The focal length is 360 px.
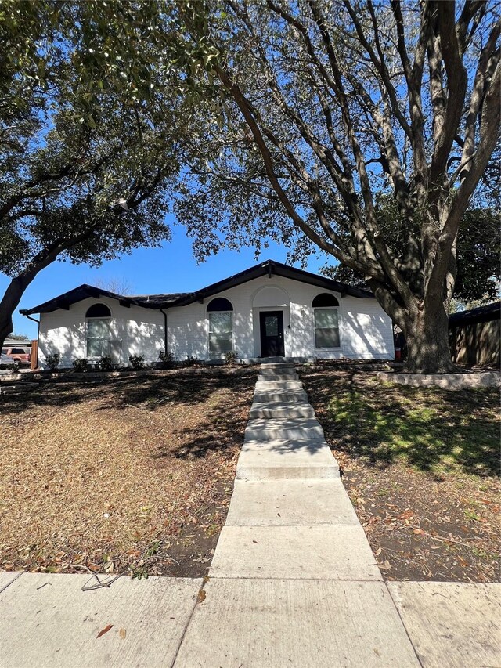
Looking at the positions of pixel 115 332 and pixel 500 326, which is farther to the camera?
pixel 115 332

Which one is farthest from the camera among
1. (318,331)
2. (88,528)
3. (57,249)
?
(318,331)

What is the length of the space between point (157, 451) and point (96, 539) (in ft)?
6.28

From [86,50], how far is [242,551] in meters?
6.02

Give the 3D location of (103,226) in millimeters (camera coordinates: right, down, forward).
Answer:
(-4896, -3577, 11875)

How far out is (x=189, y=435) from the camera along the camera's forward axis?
5.69 meters

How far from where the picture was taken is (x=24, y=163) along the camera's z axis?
10.3 m

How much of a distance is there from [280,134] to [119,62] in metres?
5.74

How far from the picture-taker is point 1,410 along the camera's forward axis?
7473 millimetres

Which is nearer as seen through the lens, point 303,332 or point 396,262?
point 396,262

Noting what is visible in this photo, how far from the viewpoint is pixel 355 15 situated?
7.14m

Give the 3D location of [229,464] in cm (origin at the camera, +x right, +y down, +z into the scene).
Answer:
(-27, 170, 462)

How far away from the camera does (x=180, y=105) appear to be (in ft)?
23.5

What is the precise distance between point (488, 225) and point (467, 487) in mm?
11162

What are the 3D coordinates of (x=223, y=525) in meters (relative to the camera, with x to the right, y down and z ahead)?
(-0.25, 1.79, 3.33)

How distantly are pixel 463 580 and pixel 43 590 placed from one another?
302cm

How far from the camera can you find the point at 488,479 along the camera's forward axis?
155 inches

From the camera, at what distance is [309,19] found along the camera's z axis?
289 inches

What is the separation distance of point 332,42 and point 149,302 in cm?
1087

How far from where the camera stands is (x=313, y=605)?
229 centimetres

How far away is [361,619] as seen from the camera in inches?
85.8

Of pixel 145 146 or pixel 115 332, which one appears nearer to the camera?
pixel 145 146

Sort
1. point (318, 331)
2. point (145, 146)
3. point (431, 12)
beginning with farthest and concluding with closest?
point (318, 331)
point (145, 146)
point (431, 12)
